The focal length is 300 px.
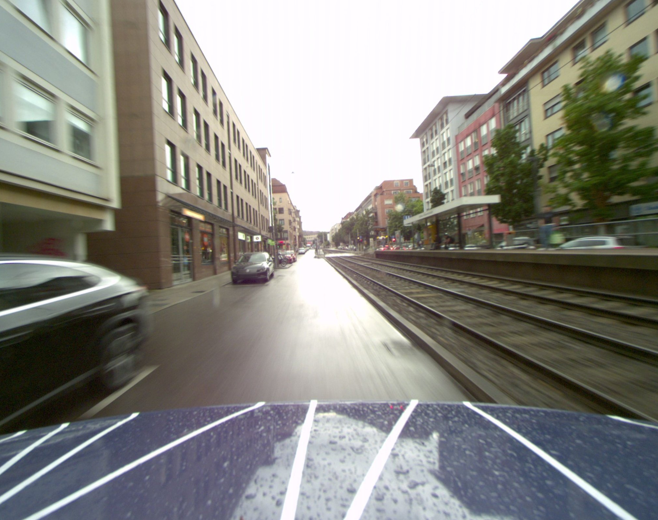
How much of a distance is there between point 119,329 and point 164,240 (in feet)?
34.9

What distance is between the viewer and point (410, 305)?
8025 mm

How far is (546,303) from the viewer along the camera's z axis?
297 inches

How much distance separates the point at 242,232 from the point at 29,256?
18.2 metres

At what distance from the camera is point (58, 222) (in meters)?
8.58

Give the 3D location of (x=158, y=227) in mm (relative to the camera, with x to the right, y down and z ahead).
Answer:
(-7252, -1361, 12186)

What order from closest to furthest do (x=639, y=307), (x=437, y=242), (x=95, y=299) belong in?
(x=95, y=299)
(x=639, y=307)
(x=437, y=242)

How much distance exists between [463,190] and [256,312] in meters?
39.5

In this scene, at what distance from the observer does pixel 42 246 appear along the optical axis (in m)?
8.87

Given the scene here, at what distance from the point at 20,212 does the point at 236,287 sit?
8.19 meters

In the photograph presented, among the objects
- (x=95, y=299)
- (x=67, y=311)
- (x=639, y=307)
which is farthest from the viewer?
(x=639, y=307)

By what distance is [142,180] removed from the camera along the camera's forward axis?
1205 cm

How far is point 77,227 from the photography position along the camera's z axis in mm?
8879

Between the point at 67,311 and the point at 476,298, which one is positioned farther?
the point at 476,298

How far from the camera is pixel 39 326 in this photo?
2.50m

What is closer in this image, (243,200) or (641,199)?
(641,199)

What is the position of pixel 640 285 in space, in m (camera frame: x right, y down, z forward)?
(8.03, 0.63, 8.14)

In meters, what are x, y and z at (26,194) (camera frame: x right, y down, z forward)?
(-6.82, -1.48, 6.33)

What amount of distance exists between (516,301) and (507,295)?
1.87ft

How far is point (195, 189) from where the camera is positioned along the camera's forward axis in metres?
16.2

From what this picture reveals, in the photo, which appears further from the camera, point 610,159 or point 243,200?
point 243,200

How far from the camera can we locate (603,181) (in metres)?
16.5

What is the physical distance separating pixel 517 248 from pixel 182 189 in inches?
671
